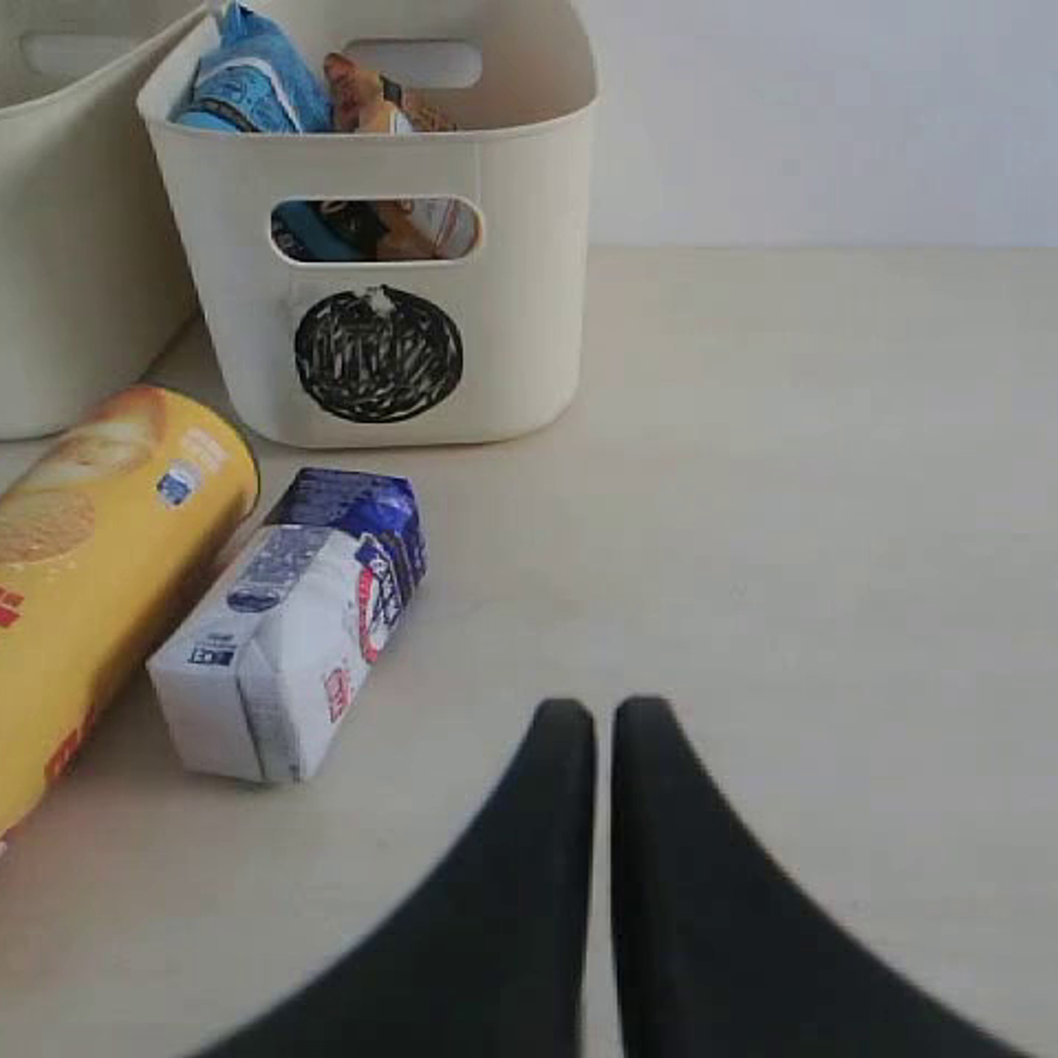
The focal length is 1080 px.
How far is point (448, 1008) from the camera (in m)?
0.063
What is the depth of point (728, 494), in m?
0.458
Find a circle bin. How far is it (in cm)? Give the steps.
Position in the image: (488, 362)
Endpoints: (179, 223), (587, 223)
Span in pixels = 587 - 179 = 408 px
True span ~ 15.8 cm
Distance from the camera = focal length * true span / span in pixels = 1080 * 15.8 / 408 = 41.8 cm
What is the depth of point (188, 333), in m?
0.561
